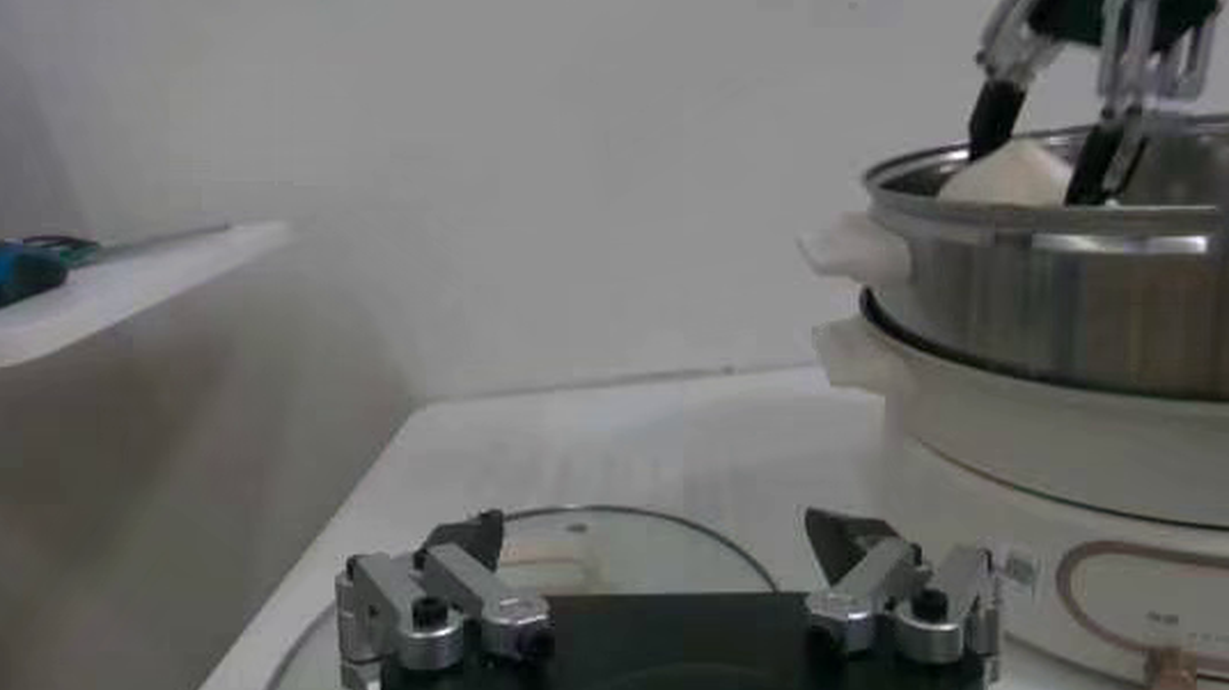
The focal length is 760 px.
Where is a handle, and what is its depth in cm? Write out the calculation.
Position in the image: (851, 251)
Edges: (801, 249), (909, 249)
Span in the image = 909 - 801 = 108 px
True span ≈ 5.5 cm
Depth = focal length × true span / span in the image = 760 × 5.5 / 108 = 38.7 cm
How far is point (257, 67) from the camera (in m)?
0.681
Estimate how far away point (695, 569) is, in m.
0.455
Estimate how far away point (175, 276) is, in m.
0.482
